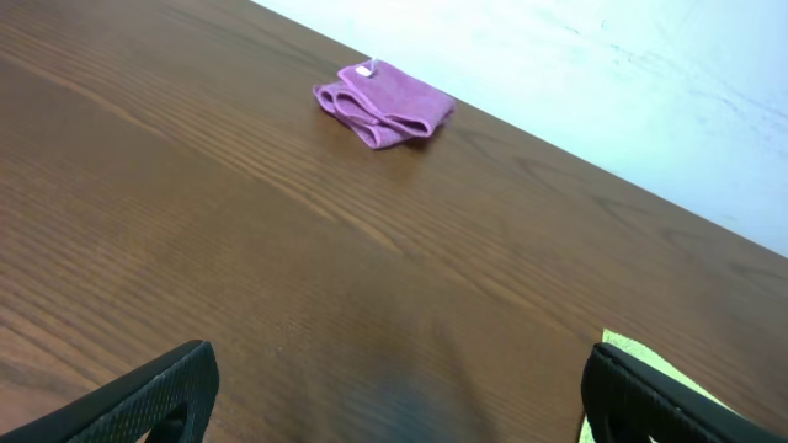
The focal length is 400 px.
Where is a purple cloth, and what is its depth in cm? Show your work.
Pixel: (392, 108)
Endpoints: (334, 82), (432, 132)
Apparent size = √((432 − 334)² + (132 − 82)²) = 110 px
Physical size ≈ 11.8 cm
Depth = focal length × physical size ÷ apparent size = 400 × 11.8 ÷ 110 = 42.9 cm
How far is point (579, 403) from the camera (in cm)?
28.3
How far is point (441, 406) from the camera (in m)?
0.247
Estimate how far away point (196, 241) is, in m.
0.274
